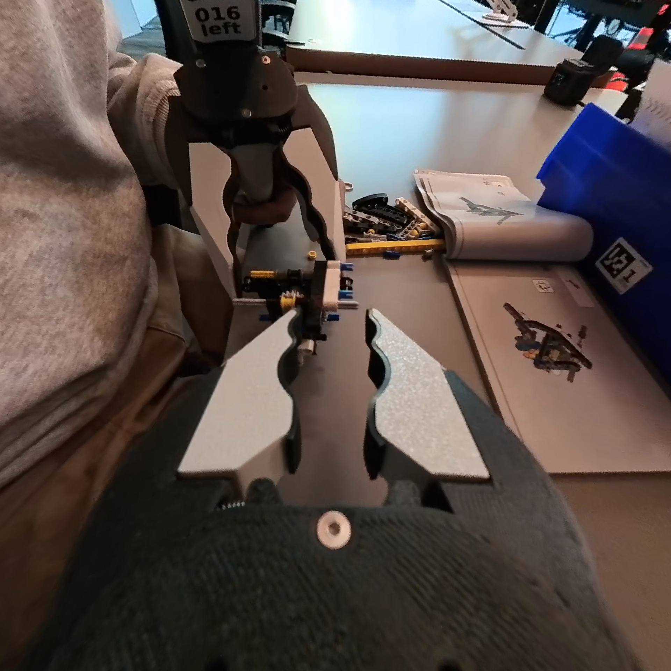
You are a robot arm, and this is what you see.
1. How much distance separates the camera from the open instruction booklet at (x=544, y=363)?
Approximately 21.3 centimetres.
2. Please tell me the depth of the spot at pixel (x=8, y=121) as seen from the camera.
Roughly 16.1 centimetres from the viewpoint.
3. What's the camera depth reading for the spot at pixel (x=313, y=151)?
The spot at pixel (x=313, y=151) sits about 18.4 centimetres away.
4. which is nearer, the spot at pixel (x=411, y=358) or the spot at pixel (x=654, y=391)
The spot at pixel (x=411, y=358) is nearer.
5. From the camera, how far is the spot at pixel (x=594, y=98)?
It's roughly 59.7 centimetres from the lens.
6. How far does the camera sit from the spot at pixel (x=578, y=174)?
27.5 centimetres from the camera.
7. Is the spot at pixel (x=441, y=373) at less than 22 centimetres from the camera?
yes
